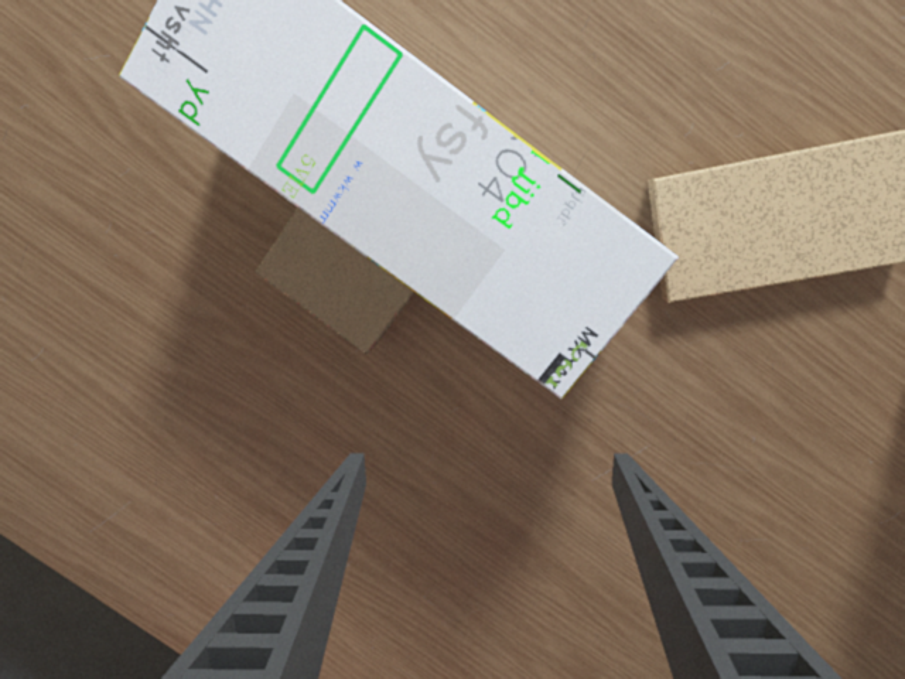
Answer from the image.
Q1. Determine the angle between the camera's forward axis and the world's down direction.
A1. 14°

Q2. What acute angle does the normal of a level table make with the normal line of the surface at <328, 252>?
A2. 0°

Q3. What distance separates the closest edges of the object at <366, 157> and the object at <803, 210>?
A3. 0.4 in

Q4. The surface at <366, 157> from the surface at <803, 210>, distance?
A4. 6.9 in

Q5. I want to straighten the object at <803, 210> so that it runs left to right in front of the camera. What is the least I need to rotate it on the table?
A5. 11°

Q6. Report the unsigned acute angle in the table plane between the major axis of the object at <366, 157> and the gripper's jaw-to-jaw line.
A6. 37°

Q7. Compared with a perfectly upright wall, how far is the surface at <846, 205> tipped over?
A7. 90°

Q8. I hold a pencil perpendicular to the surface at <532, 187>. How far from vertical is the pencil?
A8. 0°

